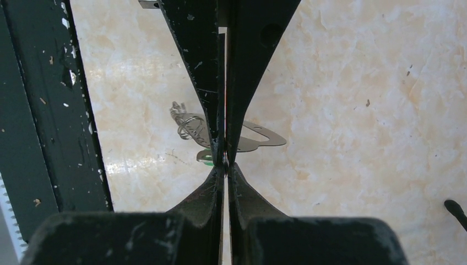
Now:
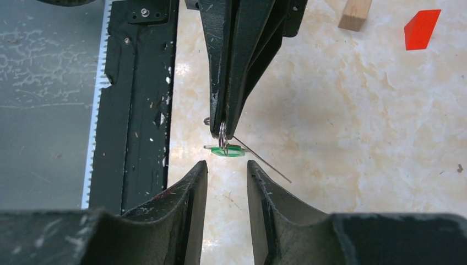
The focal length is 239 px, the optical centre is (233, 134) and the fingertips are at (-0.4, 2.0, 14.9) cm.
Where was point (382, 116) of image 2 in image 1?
[313, 59]
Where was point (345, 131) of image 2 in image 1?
[280, 76]
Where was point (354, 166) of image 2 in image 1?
[288, 110]
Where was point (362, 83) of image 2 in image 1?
[298, 23]
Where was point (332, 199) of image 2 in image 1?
[269, 142]
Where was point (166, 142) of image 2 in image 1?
[86, 105]
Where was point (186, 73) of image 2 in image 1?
[90, 11]
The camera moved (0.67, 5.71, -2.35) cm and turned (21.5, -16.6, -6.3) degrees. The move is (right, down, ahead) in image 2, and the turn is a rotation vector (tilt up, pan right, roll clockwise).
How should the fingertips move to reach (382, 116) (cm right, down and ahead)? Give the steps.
Match in image 1: (313, 59)
Lens distortion: small
Without the rotation = (313, 59) rotated by (-21.5, 16.6, 6.3) degrees = (400, 162)
Shift in y = 162 - 116 = 46 px
Pixels from centre = 162 - 134 = 28 px
Depth = (focal length * move down - pixels from centre * move ahead) / shift = (239 * 5.71 - 28 * (-2.35)) / 46 = (1364.69 - (-65.8)) / 46 = 1430.49 / 46 = 31.1 cm
Right of the camera ~ 19.6 cm
Down from the camera ~ -2.3 cm
Offset = (right, down, depth) - fingertips = (19.6, -2.3, 31.1) - (-0.4, 2.0, 14.9) = (20.0, -4.3, 16.2) cm
Between the fingers? no
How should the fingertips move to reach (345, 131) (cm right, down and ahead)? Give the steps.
Match in image 1: (280, 76)
Lens distortion: small
Without the rotation = (280, 76) rotated by (-21.5, 16.6, 6.3) degrees = (359, 176)
Shift in y = 176 - 131 = 45 px
Pixels from centre = 176 - 134 = 42 px
Depth = (focal length * move down - pixels from centre * move ahead) / shift = (239 * 5.71 - 42 * (-2.35)) / 45 = (1364.69 - (-98.7)) / 45 = 1463.39 / 45 = 32.5 cm
Right of the camera = (x - centre x) * depth / focal length = (345 - 233) * 32.5 / 239 = 15.2 cm
Down from the camera = (y - centre y) * depth / focal length = (131 - 134) * 32.5 / 239 = -0.4 cm
Offset = (right, down, depth) - fingertips = (15.2, -0.4, 32.5) - (-0.4, 2.0, 14.9) = (15.6, -2.4, 17.6) cm
Between the fingers? no
